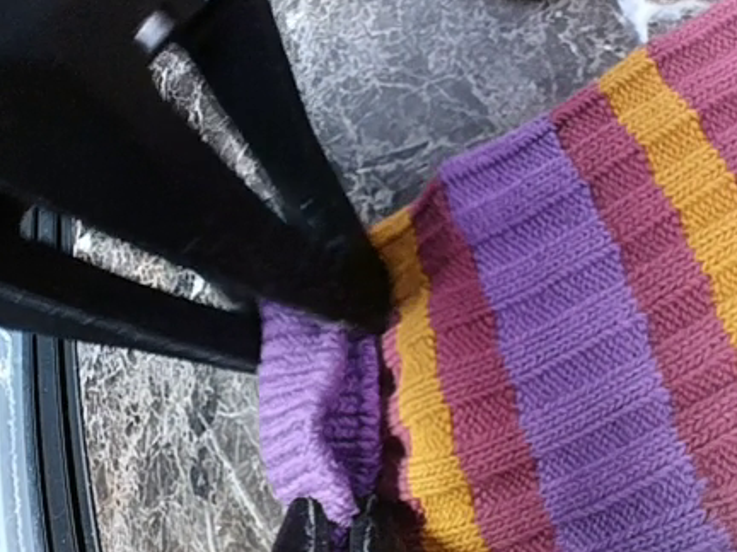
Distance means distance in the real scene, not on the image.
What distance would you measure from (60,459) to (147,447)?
0.07 m

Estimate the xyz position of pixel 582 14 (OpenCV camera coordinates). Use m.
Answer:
(0.041, -0.048, 0.097)

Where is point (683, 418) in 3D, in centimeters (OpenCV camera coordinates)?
(4.1, 1.9, 6.8)

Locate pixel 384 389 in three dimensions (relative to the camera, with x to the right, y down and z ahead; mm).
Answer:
(3, 19, 98)

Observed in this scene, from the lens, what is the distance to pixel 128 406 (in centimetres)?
16.6

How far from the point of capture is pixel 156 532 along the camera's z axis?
0.14m

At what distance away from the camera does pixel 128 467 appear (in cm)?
15.9

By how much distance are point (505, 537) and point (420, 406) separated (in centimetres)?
2.5

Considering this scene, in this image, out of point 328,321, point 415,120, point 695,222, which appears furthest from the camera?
point 415,120

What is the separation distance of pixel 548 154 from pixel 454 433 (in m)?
0.05

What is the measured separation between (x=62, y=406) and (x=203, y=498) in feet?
0.33

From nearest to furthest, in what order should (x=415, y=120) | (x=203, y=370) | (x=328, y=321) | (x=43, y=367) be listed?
(x=328, y=321) < (x=415, y=120) < (x=203, y=370) < (x=43, y=367)

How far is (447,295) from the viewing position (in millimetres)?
95

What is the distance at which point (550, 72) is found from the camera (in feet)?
0.33

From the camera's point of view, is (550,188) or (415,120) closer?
(550,188)

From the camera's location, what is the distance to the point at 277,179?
0.330ft

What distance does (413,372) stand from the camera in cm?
9.4

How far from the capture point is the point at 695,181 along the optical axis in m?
0.07

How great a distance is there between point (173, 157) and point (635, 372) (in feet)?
0.21

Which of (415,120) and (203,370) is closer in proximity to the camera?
(415,120)

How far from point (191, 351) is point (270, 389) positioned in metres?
0.02

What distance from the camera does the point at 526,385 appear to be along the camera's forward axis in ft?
0.27

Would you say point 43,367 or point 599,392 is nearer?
point 599,392
